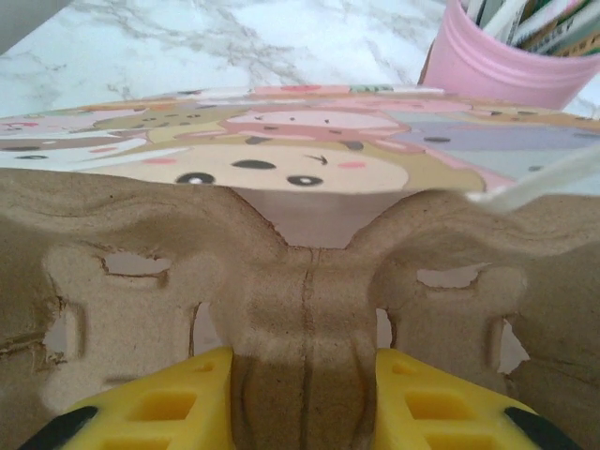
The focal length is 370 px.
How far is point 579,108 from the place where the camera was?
1.302 ft

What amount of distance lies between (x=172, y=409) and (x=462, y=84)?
265 millimetres

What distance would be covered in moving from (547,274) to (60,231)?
0.12 meters

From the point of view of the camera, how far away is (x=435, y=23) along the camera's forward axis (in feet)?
1.49

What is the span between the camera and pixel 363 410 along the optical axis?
3.27 inches

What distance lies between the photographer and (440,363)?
101 mm

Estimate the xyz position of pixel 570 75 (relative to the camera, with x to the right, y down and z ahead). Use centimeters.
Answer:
(16.4, -9.2, 22.2)

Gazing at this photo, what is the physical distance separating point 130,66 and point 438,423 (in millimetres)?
481

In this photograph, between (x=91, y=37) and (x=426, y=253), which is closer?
(x=426, y=253)

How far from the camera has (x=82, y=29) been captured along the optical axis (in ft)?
1.49

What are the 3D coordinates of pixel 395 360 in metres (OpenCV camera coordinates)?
(0.021, 0.030, 0.083)

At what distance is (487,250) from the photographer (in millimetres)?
92

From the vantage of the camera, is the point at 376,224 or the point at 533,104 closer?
the point at 376,224

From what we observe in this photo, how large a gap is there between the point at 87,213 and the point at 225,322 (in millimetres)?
41

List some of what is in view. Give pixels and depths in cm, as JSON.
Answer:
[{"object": "pulp cup carrier", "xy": [300, 281], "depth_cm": 8.5}]

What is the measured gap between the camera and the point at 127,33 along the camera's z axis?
1.474 feet

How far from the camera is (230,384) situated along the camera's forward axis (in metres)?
0.08

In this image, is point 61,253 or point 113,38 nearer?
point 61,253
